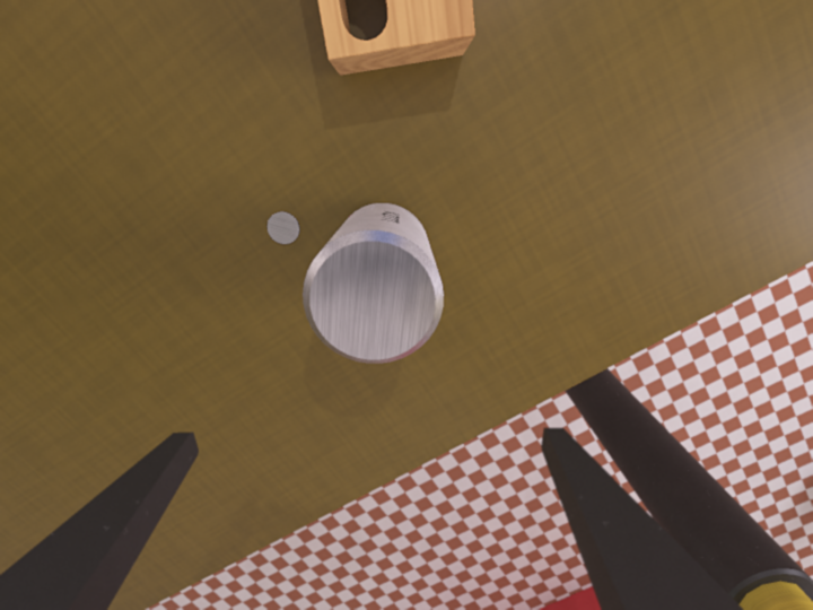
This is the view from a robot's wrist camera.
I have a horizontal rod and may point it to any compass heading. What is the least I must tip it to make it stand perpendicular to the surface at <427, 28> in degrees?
90

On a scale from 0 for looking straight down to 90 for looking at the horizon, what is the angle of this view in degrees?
19

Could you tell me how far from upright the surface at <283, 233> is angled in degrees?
90

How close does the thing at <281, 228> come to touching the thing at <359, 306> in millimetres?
28

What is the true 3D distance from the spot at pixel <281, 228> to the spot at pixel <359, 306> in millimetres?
138

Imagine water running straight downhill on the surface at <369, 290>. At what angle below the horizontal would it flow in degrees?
0

